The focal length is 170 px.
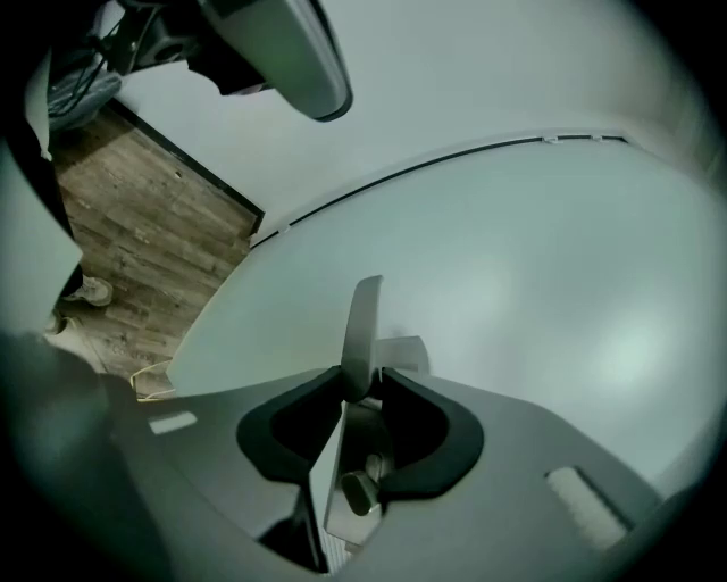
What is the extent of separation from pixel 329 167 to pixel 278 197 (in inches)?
16.62

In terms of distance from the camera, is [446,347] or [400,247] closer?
[446,347]

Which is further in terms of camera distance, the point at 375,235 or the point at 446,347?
the point at 375,235

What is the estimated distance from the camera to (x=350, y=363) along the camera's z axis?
0.322 feet

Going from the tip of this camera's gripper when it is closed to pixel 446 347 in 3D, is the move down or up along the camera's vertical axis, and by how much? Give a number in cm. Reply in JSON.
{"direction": "down", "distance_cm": 7.4}

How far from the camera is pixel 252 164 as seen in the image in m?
0.720

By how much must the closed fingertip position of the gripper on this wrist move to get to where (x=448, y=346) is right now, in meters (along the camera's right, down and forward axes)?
(0.188, 0.072, 0.232)

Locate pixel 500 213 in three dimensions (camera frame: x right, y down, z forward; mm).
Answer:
(371, -205, 374)

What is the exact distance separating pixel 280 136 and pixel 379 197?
57.6 cm

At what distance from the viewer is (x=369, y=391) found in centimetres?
9.2

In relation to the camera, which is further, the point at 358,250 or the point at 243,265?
the point at 243,265

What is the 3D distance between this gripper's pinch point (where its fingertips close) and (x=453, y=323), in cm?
32.0

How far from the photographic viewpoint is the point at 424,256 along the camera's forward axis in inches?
17.36

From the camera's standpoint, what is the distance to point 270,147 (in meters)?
0.638

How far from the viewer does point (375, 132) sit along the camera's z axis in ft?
1.818

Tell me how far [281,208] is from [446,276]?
3.242 ft

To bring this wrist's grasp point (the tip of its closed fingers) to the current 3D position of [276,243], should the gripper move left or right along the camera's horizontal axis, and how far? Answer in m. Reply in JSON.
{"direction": "left", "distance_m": 0.450}

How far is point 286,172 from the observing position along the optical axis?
30.15 inches

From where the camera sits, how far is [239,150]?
0.636m

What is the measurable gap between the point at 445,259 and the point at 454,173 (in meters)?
0.338

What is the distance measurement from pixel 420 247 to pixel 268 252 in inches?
29.83

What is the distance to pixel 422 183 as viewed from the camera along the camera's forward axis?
526 millimetres

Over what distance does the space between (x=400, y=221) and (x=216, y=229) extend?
1032mm

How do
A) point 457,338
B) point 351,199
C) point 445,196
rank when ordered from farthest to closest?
point 351,199 > point 445,196 > point 457,338

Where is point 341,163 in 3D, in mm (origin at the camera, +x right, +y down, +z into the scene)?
(-107, -583, 692)

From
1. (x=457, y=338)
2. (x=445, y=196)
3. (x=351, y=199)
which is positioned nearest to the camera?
(x=457, y=338)

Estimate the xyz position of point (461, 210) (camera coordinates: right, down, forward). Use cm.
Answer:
(28.0, -22.3, 43.1)
